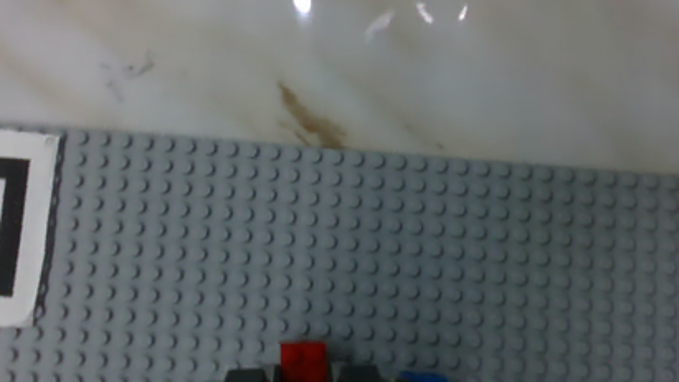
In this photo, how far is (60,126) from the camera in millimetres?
278

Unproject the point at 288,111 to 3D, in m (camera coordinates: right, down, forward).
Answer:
(-0.020, -0.030, 0.285)

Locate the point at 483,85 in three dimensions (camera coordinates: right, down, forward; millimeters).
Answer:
(56, -41, 291)

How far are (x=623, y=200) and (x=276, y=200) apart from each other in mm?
132

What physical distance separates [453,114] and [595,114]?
0.055 meters

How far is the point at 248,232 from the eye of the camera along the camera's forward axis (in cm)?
27.7

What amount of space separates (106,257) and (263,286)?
59mm

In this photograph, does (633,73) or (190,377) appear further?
(633,73)

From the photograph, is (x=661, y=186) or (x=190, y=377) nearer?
(x=190, y=377)

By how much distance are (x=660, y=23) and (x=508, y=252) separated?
110 millimetres

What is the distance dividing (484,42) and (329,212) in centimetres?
9.1

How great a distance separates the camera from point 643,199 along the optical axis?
29.0 cm

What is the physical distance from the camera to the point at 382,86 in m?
0.288

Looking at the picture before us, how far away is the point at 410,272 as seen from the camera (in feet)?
0.918

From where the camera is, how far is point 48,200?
272 mm

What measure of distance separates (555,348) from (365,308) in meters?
0.072

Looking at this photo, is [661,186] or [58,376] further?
[661,186]

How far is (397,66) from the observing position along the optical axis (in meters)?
0.290

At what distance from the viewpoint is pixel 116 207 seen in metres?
0.274

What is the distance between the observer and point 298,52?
0.944 ft

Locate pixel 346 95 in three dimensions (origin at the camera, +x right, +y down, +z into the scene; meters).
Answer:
(0.003, -0.037, 0.287)
